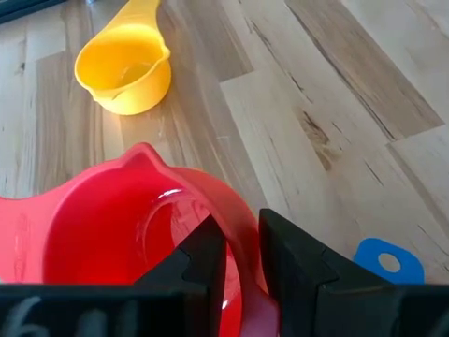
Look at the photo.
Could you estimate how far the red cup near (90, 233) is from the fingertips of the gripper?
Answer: 6.9 centimeters.
